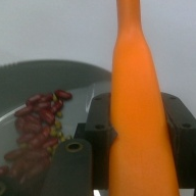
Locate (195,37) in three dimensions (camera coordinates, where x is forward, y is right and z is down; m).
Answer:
(0.251, 0.114, -0.071)

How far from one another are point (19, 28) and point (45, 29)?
36 millimetres

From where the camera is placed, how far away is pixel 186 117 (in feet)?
0.267

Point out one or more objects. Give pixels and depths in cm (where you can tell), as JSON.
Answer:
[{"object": "beans", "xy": [41, 123], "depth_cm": 18.2}, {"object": "orange handle", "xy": [135, 78]}]

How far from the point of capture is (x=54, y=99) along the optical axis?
200 millimetres

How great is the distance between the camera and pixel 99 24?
291 mm

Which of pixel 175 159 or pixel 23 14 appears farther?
pixel 23 14

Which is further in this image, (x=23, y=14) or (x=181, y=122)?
(x=23, y=14)

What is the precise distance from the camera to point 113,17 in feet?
0.989

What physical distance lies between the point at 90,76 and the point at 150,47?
82mm

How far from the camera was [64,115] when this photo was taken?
7.34 inches

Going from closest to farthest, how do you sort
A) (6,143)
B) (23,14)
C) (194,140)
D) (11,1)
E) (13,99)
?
1. (194,140)
2. (6,143)
3. (13,99)
4. (23,14)
5. (11,1)

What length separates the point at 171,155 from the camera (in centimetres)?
7.6

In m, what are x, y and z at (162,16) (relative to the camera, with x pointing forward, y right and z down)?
(0.293, 0.088, -0.110)

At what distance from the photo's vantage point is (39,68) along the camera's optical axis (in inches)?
7.83

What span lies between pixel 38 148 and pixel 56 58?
0.113 metres

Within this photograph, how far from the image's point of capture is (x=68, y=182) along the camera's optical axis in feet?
0.185

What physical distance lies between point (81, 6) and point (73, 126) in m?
0.225
